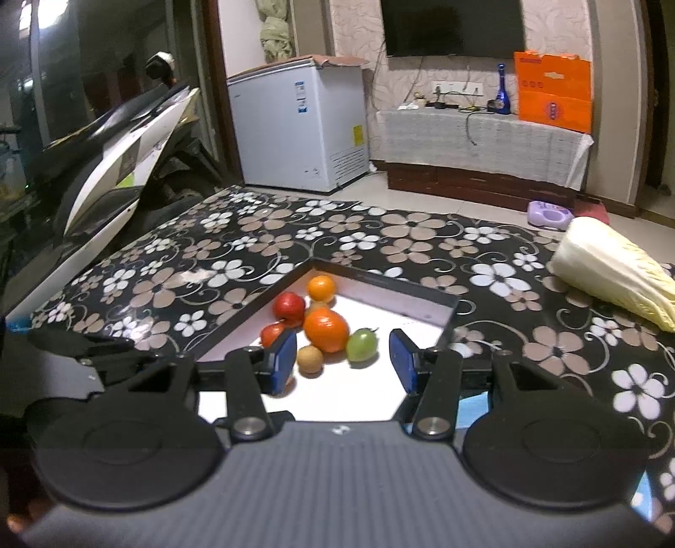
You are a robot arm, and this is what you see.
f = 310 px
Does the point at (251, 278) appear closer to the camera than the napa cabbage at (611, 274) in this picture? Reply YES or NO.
NO
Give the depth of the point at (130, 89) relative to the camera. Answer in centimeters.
It's about 181.9 cm away.
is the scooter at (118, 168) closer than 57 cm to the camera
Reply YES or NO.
NO
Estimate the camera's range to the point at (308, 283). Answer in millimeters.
It's roughly 338 mm from the lens.
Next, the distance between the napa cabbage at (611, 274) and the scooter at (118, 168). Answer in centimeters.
Around 129.3 cm.
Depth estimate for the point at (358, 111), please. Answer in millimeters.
Maybe 2013 mm.
